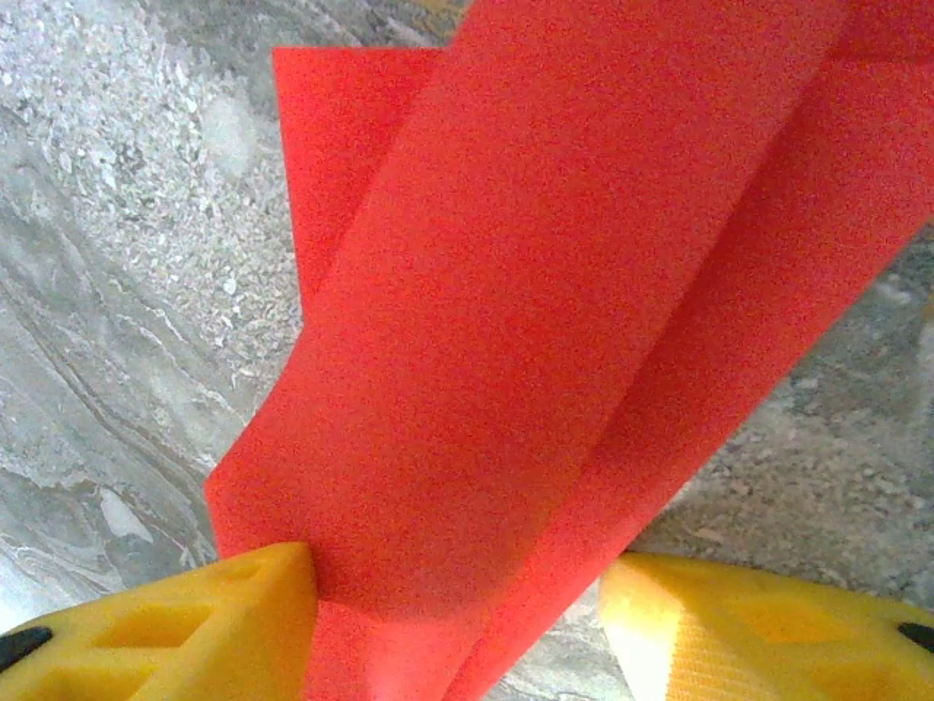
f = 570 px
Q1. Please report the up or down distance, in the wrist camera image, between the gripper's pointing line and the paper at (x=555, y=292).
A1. up: 5.0 cm

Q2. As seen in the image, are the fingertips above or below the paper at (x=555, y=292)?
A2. below

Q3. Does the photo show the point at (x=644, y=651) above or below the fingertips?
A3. below

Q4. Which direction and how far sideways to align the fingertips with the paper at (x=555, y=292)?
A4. right: 0.9 cm

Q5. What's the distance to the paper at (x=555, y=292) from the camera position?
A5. 6.5 cm

